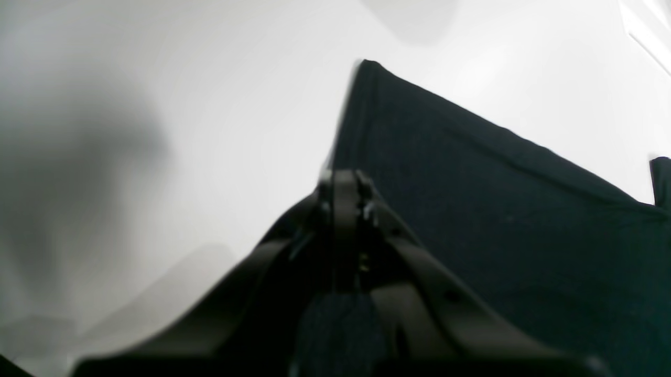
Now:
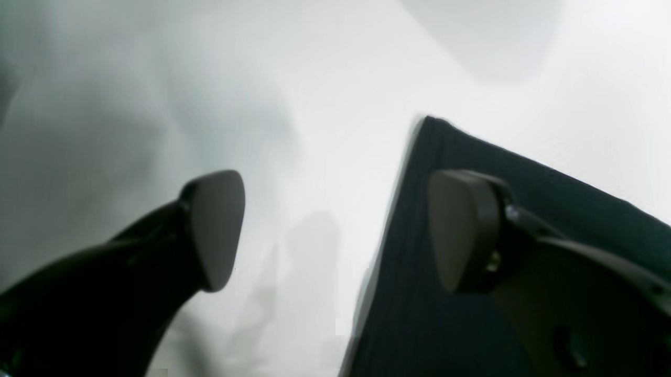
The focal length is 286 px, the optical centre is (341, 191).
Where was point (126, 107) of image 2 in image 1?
[124, 37]
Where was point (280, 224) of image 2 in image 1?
[256, 130]
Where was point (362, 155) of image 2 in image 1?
[320, 85]
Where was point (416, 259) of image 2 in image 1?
[362, 158]
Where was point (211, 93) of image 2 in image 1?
[197, 32]
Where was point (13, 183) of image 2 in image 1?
[19, 89]
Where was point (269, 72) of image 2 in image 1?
[245, 21]
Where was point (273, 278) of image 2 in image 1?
[251, 168]
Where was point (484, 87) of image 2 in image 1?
[410, 46]
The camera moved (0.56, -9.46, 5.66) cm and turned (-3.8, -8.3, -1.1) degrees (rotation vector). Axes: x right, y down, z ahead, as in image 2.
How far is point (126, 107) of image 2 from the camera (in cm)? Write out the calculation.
In image 1: (124, 37)
Lens distortion: small
Without the rotation = (124, 37) rotated by (3.8, 8.3, 1.1) degrees = (180, 24)
Shift in y = 24 - 107 = -83 px
Pixels from centre = 24 - 191 = -167 px
Depth = (focal length * move down - pixels from centre * move ahead) / shift = (286 * (-9.46) - (-167) * 5.66) / (-83) = (-2705.56 - (-945.22)) / (-83) = -1760.34 / (-83) = 21.2 cm
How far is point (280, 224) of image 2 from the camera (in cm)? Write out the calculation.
In image 1: (256, 130)
Lens distortion: small
Without the rotation = (256, 130) rotated by (3.8, 8.3, 1.1) degrees = (300, 111)
Shift in y = 111 - 224 = -113 px
Pixels from centre = 111 - 191 = -80 px
Depth = (focal length * move down - pixels from centre * move ahead) / shift = (286 * (-9.46) - (-80) * 5.66) / (-113) = (-2705.56 - (-452.8)) / (-113) = -2252.76 / (-113) = 19.9 cm
